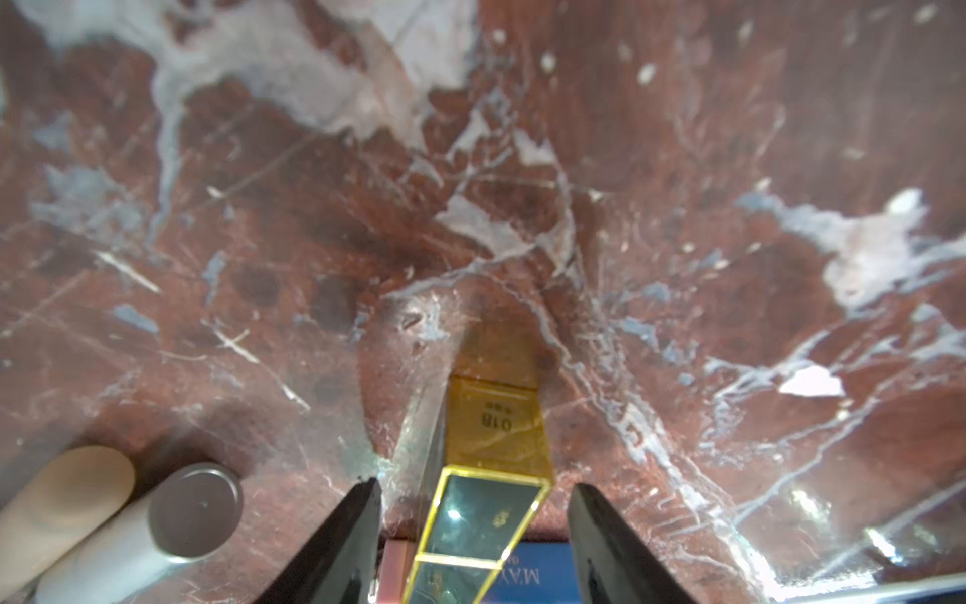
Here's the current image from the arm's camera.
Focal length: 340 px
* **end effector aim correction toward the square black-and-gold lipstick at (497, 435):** 0 centimetres right; 3 centimetres up
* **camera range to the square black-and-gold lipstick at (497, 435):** 7 centimetres
